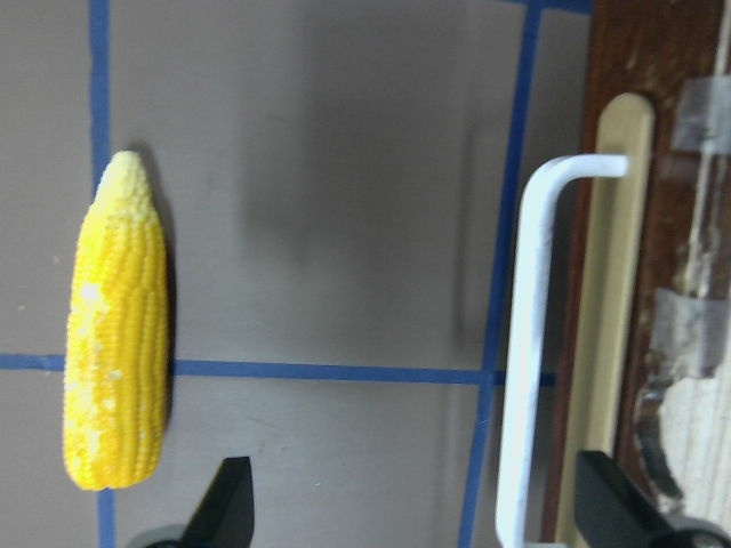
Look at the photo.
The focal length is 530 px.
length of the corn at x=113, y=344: 185 mm
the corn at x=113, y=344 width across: 61 mm
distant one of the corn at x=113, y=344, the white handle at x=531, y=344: the corn
